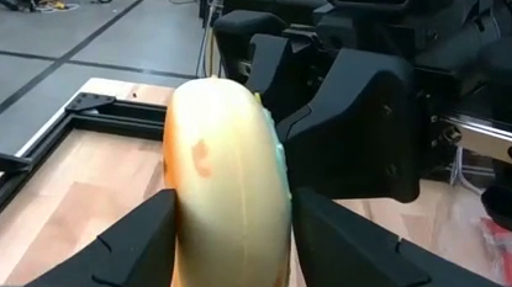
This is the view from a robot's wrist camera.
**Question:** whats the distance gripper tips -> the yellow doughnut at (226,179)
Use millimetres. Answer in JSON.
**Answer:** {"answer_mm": 11}

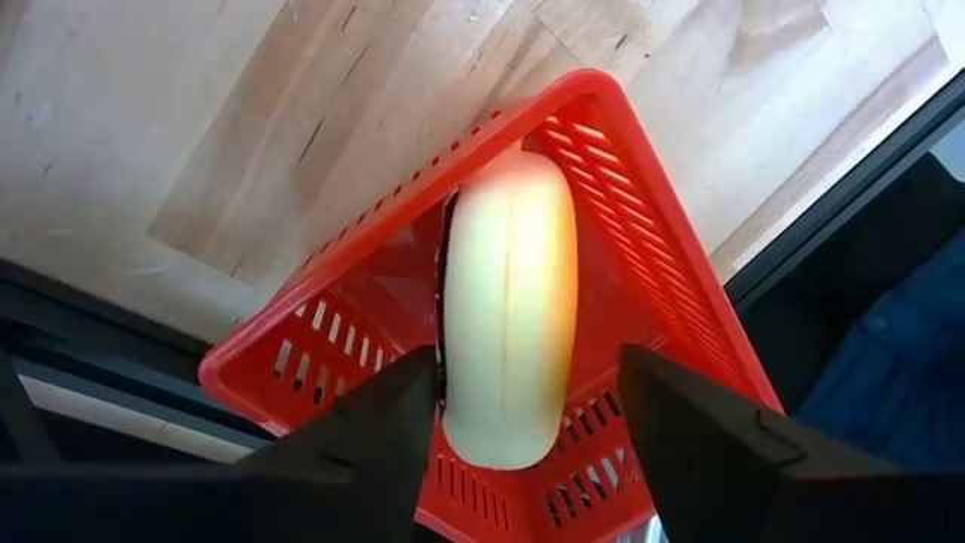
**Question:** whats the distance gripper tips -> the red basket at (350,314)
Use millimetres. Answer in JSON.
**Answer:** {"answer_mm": 78}

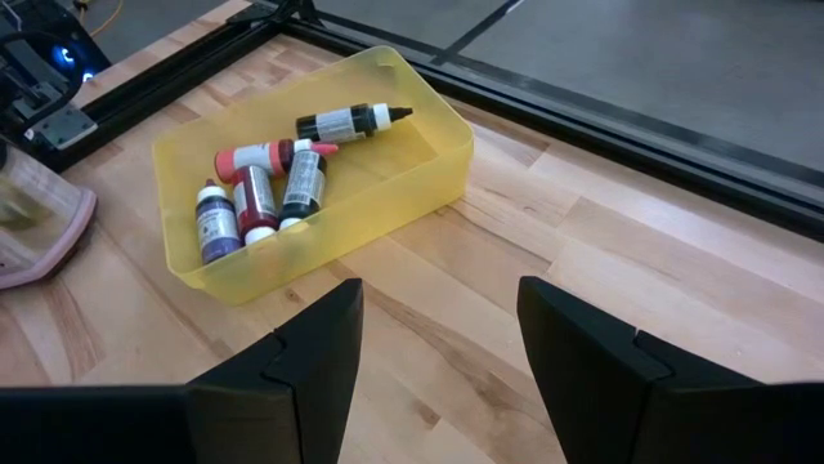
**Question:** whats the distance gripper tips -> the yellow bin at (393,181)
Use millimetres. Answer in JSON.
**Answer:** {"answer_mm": 220}

